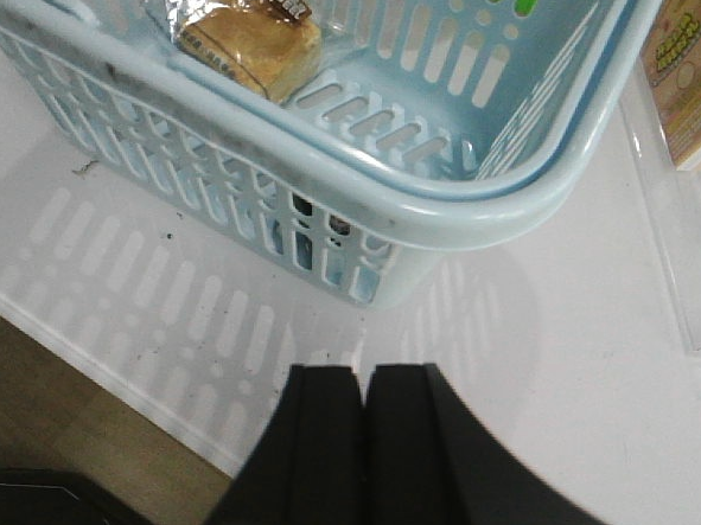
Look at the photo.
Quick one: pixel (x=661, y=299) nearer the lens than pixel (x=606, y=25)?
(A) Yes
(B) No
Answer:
(B)
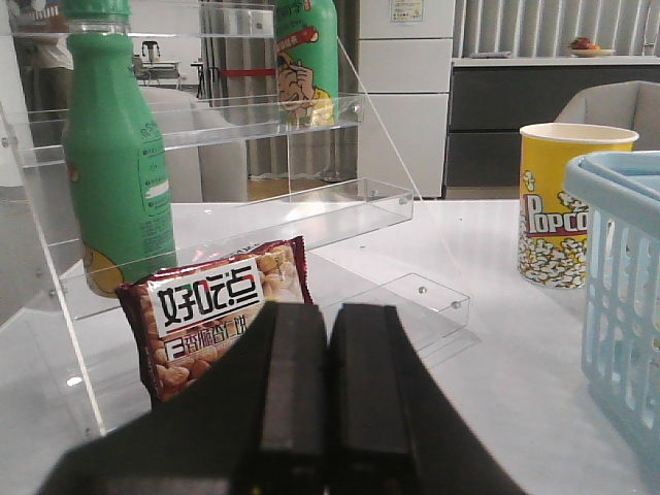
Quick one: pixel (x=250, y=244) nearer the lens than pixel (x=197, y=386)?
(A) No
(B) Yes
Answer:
(A)
